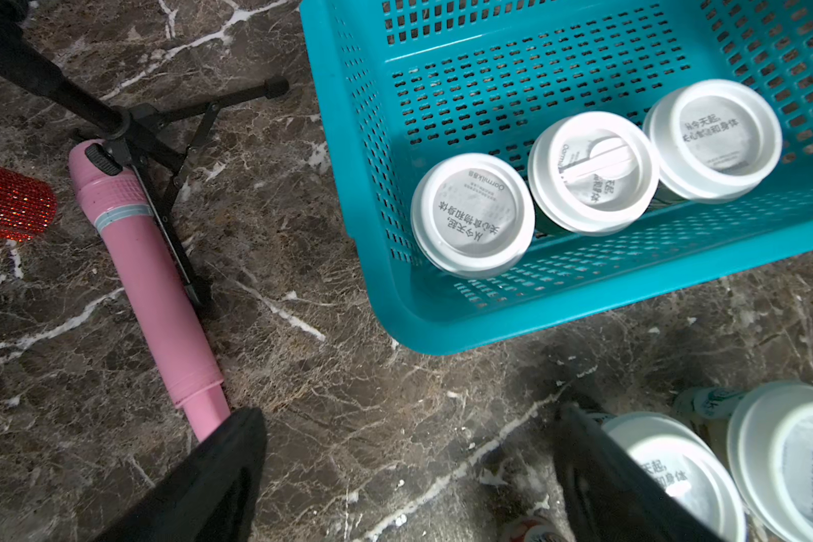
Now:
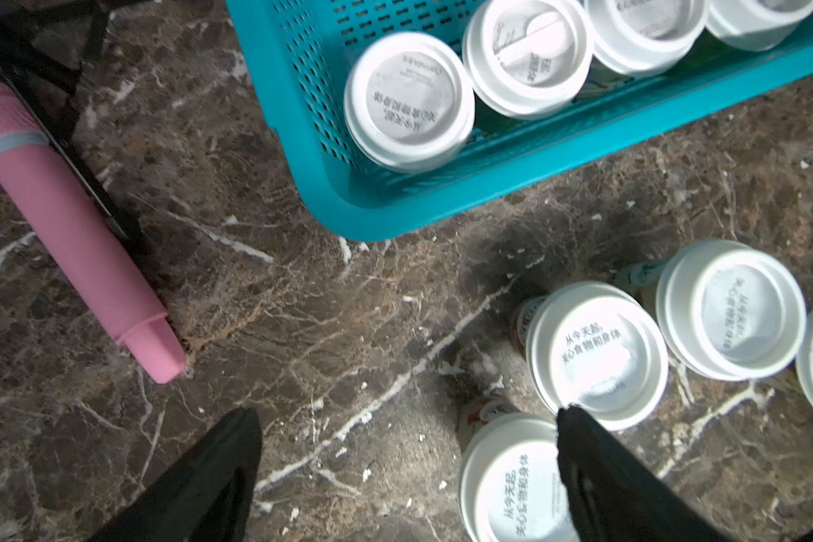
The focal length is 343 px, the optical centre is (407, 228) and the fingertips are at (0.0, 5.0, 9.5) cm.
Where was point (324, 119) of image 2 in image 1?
[393, 222]
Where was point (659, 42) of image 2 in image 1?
[728, 176]
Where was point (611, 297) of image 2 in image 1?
[677, 437]
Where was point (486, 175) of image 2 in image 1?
[549, 300]
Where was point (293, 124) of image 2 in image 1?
[371, 234]
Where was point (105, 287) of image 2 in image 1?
[174, 350]
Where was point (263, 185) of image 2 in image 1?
[323, 264]
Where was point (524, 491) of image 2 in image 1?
out of view
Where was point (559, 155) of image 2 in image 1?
[623, 287]
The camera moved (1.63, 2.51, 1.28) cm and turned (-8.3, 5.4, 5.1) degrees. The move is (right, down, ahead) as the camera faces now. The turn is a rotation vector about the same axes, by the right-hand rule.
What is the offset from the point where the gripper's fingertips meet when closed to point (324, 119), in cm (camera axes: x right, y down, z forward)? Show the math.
In image 1: (393, 222)
Lens distortion: small, but non-square pixels can throw off triangulation
Depth by eye ≈ 19.0 cm
Right of the camera ≈ -4.6 cm
Down from the camera ≈ -5.7 cm
From the fingertips = (right, down, depth) − fingertips = (-4.6, -5.7, 19.0) − (0.0, 5.0, 9.5) = (-4.6, -10.7, 9.5) cm
If I closed now, would that point be between the fingertips? no
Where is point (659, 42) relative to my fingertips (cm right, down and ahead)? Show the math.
In image 1: (728, 176)
Lens distortion: small, but non-square pixels can throw off triangulation
Depth by eye ≈ 18.7 cm
Right of the camera ≈ 13.8 cm
Down from the camera ≈ -9.5 cm
From the fingertips = (right, down, depth) − fingertips = (13.8, -9.5, 18.7) − (0.0, 5.0, 9.5) = (13.8, -14.5, 9.2) cm
If I closed now, would that point be between the fingertips? no
